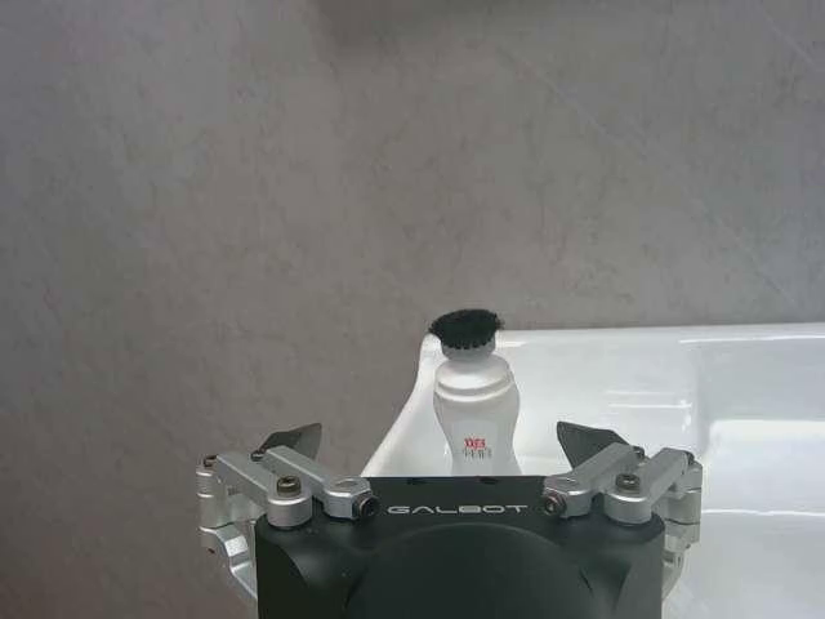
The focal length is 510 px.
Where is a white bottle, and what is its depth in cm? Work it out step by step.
Location: (477, 392)
Edges: (435, 395), (518, 391)
Span in pixels = sqrt((518 - 435)**2 + (395 - 391)**2) = 83 px
Physical span ~ 4.0 cm
Distance = focal length * physical span / span in pixels = 510 * 4.0 / 83 = 24.6 cm
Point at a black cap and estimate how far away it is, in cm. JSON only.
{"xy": [465, 329], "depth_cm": 23.3}
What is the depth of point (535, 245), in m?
0.403
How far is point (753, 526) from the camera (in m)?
0.294
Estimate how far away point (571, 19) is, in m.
0.344
